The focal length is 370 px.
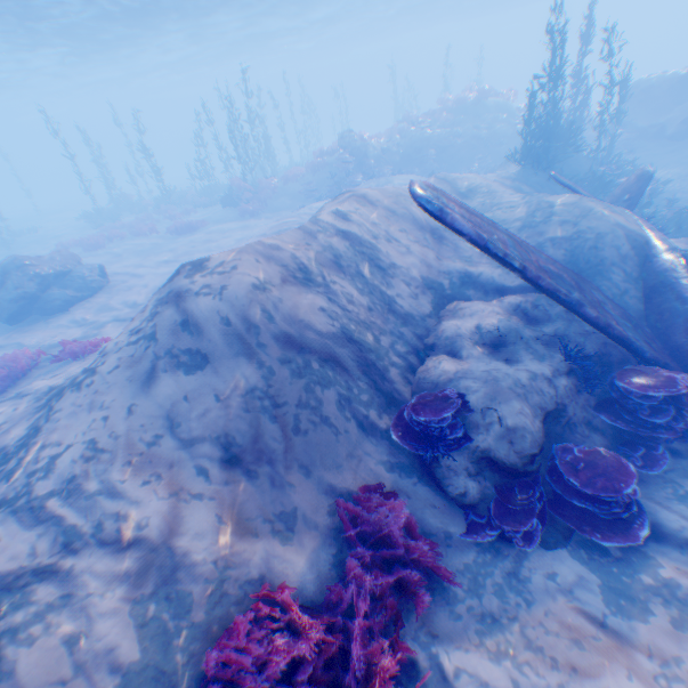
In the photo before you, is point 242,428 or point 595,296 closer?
point 242,428

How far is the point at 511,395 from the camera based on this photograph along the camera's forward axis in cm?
580

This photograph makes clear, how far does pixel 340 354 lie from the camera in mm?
6310

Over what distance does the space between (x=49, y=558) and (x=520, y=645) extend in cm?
556

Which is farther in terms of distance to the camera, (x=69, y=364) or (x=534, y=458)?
(x=69, y=364)

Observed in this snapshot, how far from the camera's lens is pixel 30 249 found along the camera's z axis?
27.3 metres

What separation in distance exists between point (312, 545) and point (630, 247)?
10032 mm

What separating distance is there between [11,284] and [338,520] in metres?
16.7

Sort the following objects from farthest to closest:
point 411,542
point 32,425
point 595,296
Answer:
point 595,296, point 32,425, point 411,542

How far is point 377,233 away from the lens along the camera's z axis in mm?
8702

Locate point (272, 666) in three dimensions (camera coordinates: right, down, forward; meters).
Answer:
(-0.67, 3.02, 3.44)

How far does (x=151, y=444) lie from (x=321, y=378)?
2572mm

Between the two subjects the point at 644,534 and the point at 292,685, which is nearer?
the point at 292,685

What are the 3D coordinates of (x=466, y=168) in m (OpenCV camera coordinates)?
(7.87, -11.34, 23.51)

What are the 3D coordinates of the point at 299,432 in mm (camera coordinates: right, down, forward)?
(-669, 1334, 5484)

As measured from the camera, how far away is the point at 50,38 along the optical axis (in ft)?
87.3

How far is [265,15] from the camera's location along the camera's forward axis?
104ft

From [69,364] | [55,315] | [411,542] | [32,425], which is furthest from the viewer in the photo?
[55,315]

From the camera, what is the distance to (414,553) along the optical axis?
15.3 ft

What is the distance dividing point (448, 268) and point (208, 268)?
5730mm

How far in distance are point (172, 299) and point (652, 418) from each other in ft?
26.5

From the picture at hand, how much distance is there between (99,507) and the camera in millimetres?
4513

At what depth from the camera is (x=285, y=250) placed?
23.3 feet
